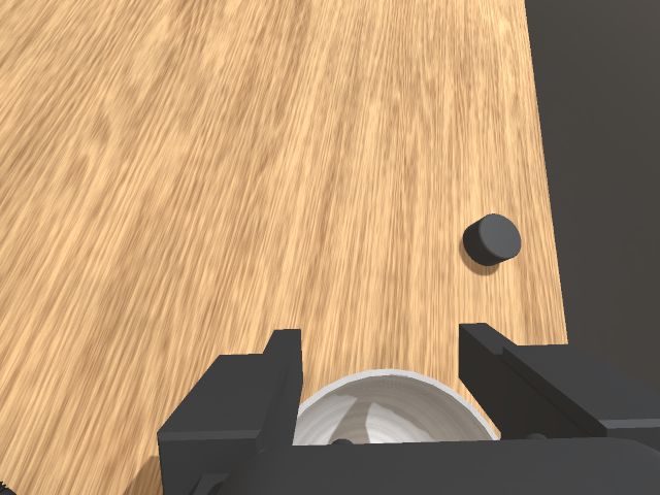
How far are the gripper fingertips from the spot at (108, 306) (inches)? Leave out the unit.
6.1
Report the spot at (354, 72)'s offset above or below the gripper's aim line in the tool frame. Report lengths in inches.
up: 7.2
Approach-axis distance from fingertips to the cylinder, please. Report lengths in inches. Leave out the unit.
4.3
Is the cylinder on the left or right of the gripper as seen in the photo?
right
Looking at the image, how far left or right of the fingertips is the spot at (444, 248) (inches)?
right: 2.7
Give the vertical distance between the gripper's pointing direction and the cylinder in the hand-mounted camera view. Report lengths in inches.
up: 1.4
In the camera on the hand, the spot at (444, 248) is how much up or down from the gripper center line (inches)?
up: 1.2
how far till the fingertips are even with the spot at (444, 248)
Report lengths in inches. Leave out the unit.
4.8
